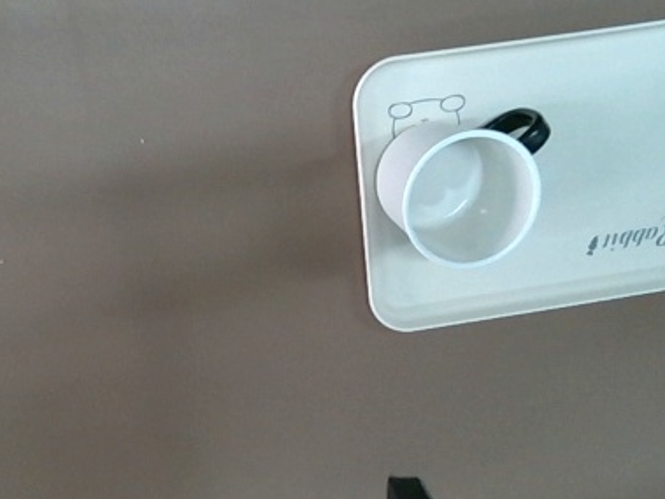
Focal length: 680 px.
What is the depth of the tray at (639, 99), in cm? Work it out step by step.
True size ≈ 22.3 cm
Edges: (538, 39), (574, 305)
Size in the image = √((574 − 538)² + (305 − 39)²) = 268 px
Distance from the camera = focal length × true size ÷ size in the image = 680 × 22.3 ÷ 268 = 56.6 cm
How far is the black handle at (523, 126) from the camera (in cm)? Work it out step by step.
True size ≈ 3.8 cm
Edges: (500, 114), (546, 138)
Size in the image = √((546 − 500)² + (138 − 114)²) = 52 px
Distance from the camera = focal length × true size ÷ size in the image = 680 × 3.8 ÷ 52 = 49.7 cm
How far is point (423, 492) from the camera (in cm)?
14.0
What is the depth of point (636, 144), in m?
0.537
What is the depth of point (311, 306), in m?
0.552
